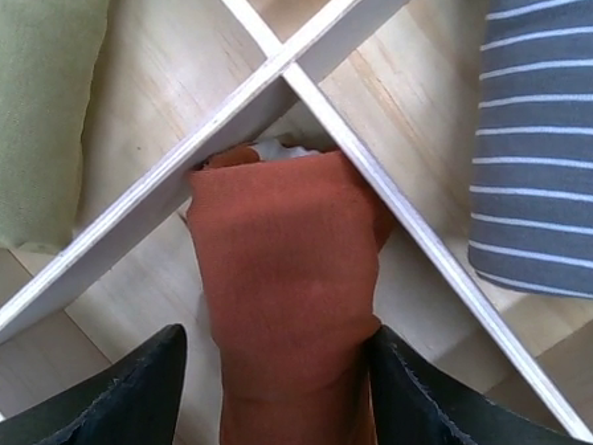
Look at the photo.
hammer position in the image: hammer not found
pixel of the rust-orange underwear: (286,322)
